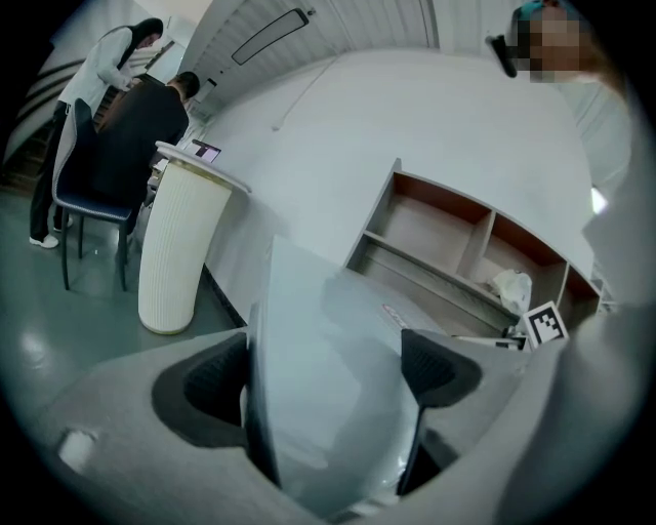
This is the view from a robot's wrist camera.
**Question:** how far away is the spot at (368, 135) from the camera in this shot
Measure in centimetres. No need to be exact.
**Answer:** The depth is 60 centimeters.

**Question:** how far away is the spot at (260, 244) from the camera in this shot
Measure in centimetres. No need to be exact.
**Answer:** The depth is 81 centimeters.

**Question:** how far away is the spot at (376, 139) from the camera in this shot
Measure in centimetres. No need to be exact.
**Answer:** The depth is 59 centimeters.

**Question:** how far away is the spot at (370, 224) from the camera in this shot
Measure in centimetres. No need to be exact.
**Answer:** The depth is 45 centimeters.

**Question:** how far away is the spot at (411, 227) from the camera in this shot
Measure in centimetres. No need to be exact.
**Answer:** The depth is 49 centimeters.

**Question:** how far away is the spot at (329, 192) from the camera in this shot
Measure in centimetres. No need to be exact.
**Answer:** The depth is 66 centimeters.

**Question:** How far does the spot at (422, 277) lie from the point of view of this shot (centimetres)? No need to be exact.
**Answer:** The camera is 45 centimeters from the spot at (422, 277).

